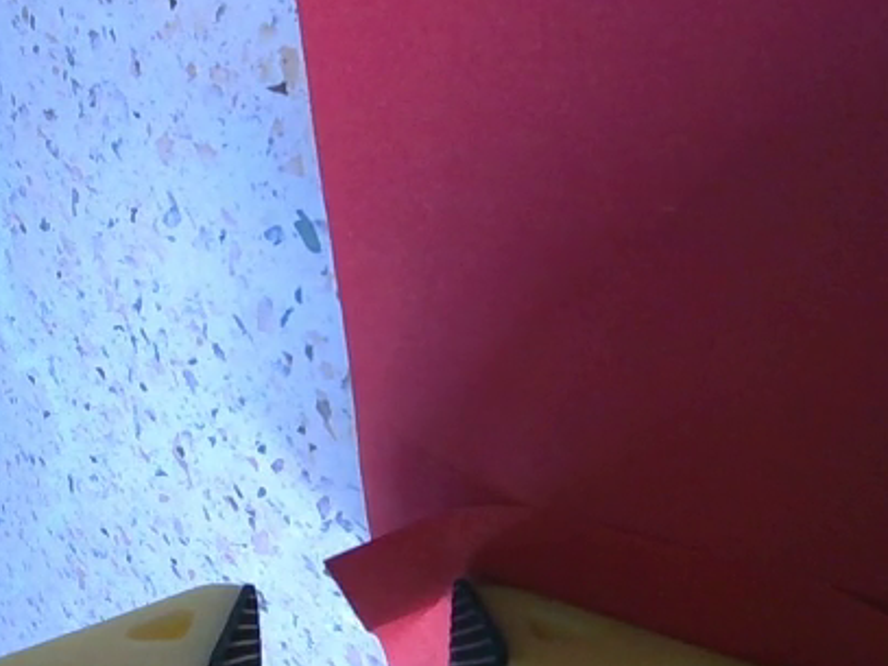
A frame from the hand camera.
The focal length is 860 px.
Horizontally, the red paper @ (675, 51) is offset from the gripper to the right.
